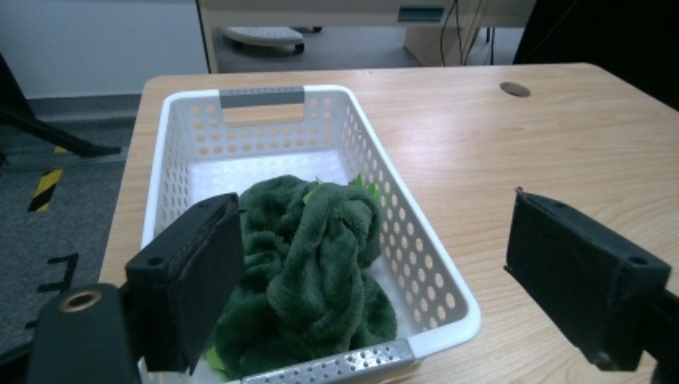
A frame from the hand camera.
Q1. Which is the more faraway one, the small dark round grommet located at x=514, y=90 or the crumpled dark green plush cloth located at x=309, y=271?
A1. the small dark round grommet

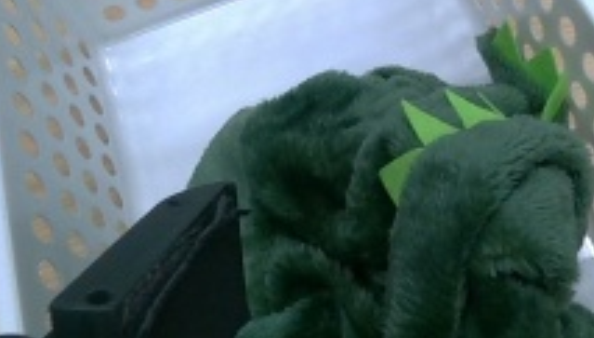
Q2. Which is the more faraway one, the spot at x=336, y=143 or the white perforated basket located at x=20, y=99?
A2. the white perforated basket located at x=20, y=99

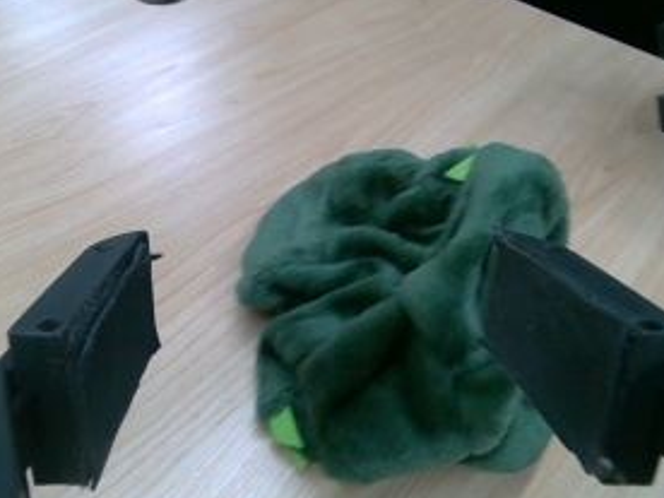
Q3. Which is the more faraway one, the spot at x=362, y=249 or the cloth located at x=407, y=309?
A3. the spot at x=362, y=249

